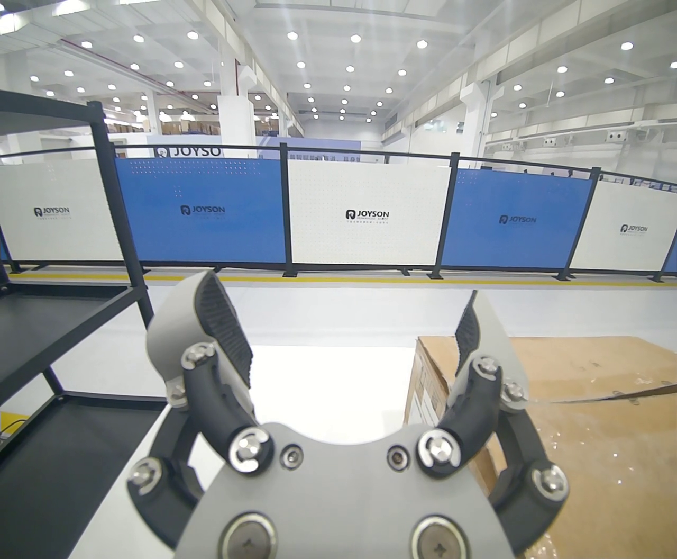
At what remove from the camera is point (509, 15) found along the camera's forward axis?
144.98 inches

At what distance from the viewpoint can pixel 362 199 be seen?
2258 mm

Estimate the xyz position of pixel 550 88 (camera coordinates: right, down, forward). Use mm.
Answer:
(3841, -3585, 4333)

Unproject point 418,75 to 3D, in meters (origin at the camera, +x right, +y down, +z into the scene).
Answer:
(1.641, -4.567, 5.457)

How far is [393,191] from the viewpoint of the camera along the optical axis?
2238mm

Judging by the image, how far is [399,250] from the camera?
2475 millimetres

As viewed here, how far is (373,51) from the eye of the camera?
15.822 feet

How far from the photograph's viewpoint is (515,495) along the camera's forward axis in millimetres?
60

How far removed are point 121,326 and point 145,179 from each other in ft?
4.224

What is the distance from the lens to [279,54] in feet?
16.119

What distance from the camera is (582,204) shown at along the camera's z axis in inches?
88.94

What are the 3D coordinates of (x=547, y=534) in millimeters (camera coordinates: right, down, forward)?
(113, 142, 122)

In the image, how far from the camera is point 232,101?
428.0 centimetres

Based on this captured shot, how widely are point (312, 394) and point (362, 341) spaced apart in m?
1.206

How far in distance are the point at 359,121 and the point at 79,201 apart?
5991mm

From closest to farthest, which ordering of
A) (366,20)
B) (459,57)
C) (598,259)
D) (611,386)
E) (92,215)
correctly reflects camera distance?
(611,386)
(92,215)
(598,259)
(366,20)
(459,57)

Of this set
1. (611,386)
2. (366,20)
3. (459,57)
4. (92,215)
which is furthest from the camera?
(459,57)

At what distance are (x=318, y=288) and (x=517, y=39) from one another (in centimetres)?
577.9

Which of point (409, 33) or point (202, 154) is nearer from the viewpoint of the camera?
point (202, 154)

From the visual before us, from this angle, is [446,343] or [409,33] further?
[409,33]

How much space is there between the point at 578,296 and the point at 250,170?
3164mm

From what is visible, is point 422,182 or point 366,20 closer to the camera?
point 422,182

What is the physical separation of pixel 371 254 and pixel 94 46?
612.7 cm
